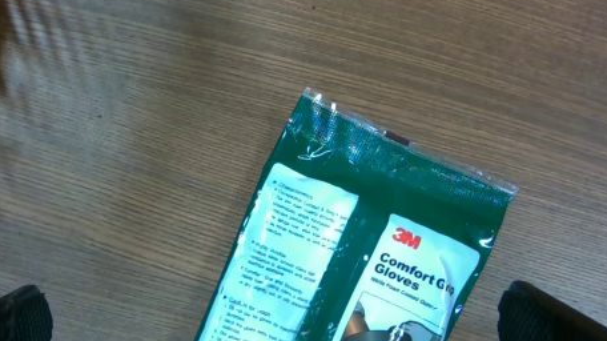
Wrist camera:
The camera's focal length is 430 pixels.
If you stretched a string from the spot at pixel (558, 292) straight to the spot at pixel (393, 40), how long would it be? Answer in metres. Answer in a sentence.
In the real scene, the spot at pixel (558, 292) and the spot at pixel (393, 40) are separated by 0.183 m, point to point.
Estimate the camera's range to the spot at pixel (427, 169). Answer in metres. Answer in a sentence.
The camera sees the spot at pixel (427, 169) at a depth of 0.256 m.
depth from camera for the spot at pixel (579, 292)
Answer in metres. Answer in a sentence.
The spot at pixel (579, 292) appears at a camera distance of 0.274 m.
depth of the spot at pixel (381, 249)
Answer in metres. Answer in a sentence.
The spot at pixel (381, 249) has a depth from the camera of 0.246 m.
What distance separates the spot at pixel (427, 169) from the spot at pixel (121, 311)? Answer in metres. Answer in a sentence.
From the spot at pixel (427, 169) to the spot at pixel (121, 311) it is 0.195 m.
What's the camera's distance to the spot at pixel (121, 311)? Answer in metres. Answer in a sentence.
The camera is separated from the spot at pixel (121, 311) by 0.244 m.
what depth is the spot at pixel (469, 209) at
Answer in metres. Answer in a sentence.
Relative to the camera, the spot at pixel (469, 209) sits at a depth of 0.257 m.
